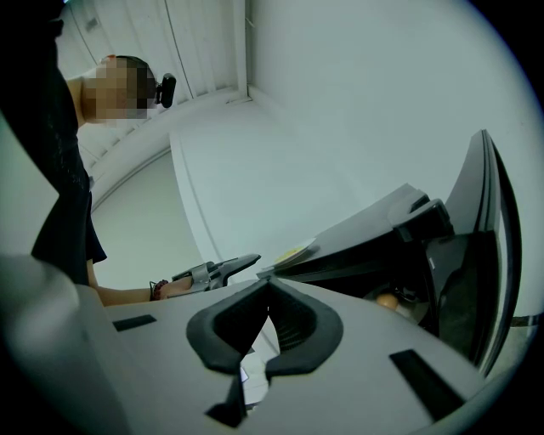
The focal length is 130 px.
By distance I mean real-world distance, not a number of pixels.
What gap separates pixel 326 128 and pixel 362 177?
0.41 meters

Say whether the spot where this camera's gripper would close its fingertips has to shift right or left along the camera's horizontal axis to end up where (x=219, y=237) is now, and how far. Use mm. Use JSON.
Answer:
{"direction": "left", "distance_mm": 326}

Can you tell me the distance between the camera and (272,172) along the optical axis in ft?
3.06

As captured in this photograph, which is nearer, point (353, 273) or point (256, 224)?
point (353, 273)

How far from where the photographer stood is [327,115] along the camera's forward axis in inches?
26.85

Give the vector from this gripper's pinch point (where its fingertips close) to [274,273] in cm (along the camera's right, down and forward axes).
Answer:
(1.0, 7.5, 16.3)

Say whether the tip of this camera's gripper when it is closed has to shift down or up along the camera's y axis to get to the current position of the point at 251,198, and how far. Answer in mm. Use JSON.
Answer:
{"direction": "up", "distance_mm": 173}

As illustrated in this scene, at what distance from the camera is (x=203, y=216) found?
803 mm

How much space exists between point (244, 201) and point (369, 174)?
0.82 meters

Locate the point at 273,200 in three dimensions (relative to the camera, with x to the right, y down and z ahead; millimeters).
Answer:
(4, -108, 868)

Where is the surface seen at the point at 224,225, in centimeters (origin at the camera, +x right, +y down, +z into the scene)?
(-30.7, 6.2, 79.6)

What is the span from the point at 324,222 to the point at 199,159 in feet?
3.61

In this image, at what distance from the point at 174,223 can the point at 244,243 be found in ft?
2.24

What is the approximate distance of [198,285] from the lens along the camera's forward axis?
0.574 feet

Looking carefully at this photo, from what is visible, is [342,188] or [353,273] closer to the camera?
[353,273]

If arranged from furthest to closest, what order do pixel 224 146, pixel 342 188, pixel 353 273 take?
1. pixel 224 146
2. pixel 342 188
3. pixel 353 273

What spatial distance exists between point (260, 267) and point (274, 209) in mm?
378

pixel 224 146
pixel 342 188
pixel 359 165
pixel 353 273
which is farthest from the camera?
pixel 224 146

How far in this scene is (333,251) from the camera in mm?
152

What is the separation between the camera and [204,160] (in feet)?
3.10

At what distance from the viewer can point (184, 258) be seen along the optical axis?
0.86m

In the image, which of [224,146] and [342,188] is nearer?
[342,188]

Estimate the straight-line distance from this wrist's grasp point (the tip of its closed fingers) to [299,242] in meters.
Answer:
0.72

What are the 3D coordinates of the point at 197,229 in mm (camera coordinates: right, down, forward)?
(-485, 90, 761)

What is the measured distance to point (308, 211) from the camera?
33.58 inches

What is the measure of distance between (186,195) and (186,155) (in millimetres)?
439

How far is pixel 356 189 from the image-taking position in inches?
30.90
